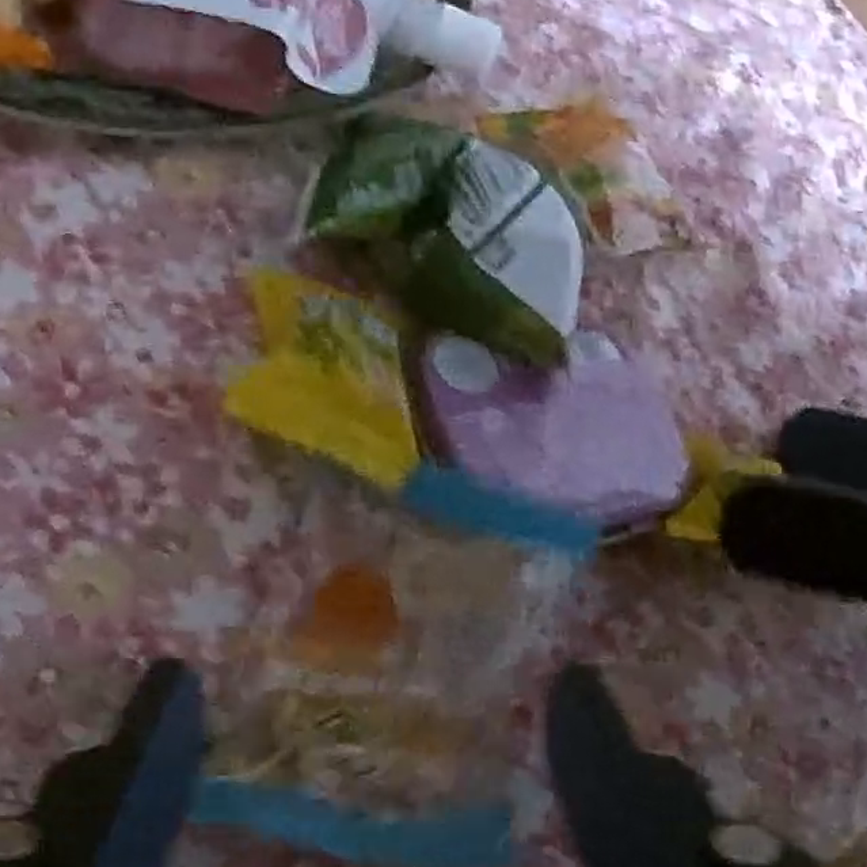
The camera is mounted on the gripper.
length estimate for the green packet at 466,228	5.4 centimetres
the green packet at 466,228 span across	3.6 centimetres
